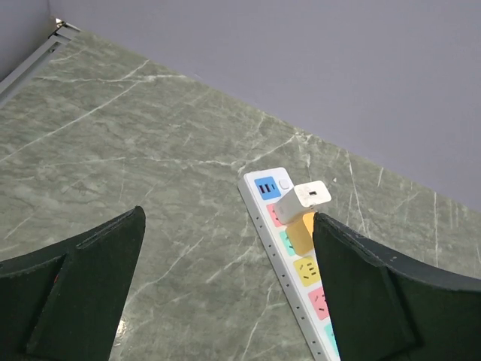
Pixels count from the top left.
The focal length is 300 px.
### will need to grip the white USB plug seen at (301, 201), how wide is it
Report lengths in centimeters. Number only.
3.6

### Q: distance between the white USB plug seen at (301, 201) and the yellow plug seen at (299, 231)? Report lengths in centimeters. Number only.
4.1

### How far off is the yellow plug seen at (299, 231) from whoever took this picture? Report lengths in centimeters. Number only.
37.8

### Report the longest visible dimension of the white USB plug seen at (301, 201). Report lengths in centimeters. Number only.
7.5

### Give me the range from the camera to the white USB plug seen at (301, 201). Report lengths in centimeters. Number only.
36.6

